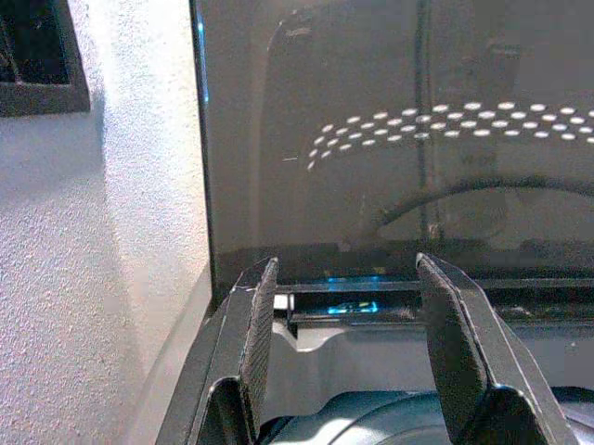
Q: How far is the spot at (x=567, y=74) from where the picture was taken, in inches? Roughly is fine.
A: 10
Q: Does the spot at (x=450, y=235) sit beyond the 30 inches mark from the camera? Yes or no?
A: No.
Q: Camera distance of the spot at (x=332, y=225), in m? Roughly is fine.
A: 0.30
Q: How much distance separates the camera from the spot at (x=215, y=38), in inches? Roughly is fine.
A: 10
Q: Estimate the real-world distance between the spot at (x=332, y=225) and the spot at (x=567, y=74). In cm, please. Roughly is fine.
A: 20
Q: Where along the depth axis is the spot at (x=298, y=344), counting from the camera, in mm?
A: 293
